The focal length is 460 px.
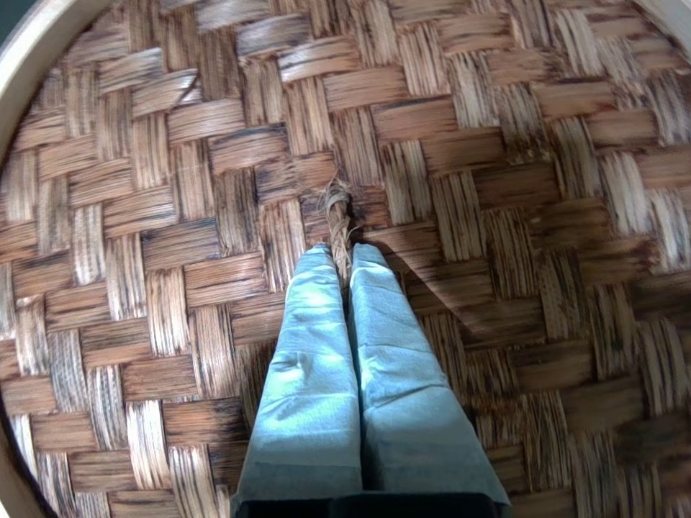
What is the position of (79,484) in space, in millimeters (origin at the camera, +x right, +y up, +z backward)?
(-98, -83, -161)

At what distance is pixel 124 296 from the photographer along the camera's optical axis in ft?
0.534

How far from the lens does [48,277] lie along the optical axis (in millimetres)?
163

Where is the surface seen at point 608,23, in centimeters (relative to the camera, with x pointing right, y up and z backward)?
(8.8, 8.0, -16.5)

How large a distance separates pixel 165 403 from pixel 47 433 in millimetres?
47

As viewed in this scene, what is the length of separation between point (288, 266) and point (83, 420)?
9.5cm

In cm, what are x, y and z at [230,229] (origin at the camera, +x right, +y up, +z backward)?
(-4.2, 1.1, -16.4)

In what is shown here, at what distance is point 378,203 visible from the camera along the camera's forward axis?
16.0 centimetres

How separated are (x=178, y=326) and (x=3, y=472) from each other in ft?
0.273

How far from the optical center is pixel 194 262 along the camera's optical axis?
163mm

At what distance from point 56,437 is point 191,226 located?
0.094m

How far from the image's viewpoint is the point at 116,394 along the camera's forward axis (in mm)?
161

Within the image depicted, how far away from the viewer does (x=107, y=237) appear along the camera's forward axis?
0.163 meters

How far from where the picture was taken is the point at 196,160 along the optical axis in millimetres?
165

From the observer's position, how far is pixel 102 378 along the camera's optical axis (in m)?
0.161

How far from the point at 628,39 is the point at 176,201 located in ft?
0.540

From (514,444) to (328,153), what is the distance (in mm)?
117

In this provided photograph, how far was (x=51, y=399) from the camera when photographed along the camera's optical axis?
0.534ft
